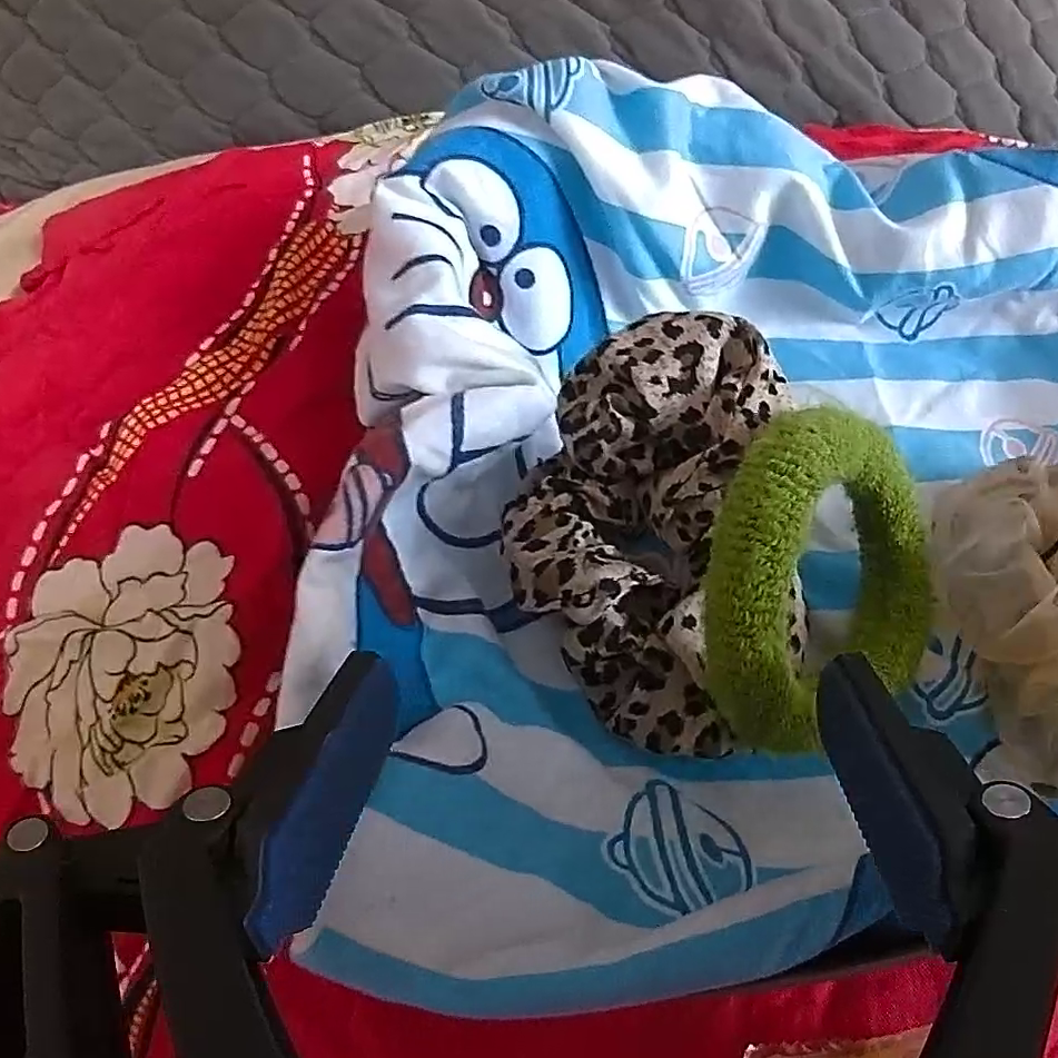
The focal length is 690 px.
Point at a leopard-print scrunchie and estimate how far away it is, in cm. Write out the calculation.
Pixel: (609, 527)
Endpoints: (602, 721), (672, 312)
Size in pixels = √((672 − 602)² + (721 − 312)²) = 415 px
Physical size ≈ 10.3 cm
Distance = focal length × physical size / size in pixels = 690 × 10.3 / 415 = 17.1 cm
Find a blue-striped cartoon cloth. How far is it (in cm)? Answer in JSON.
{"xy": [986, 302], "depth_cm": 23.1}
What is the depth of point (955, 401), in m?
0.23
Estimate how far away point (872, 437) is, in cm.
15.0
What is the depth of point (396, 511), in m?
0.15
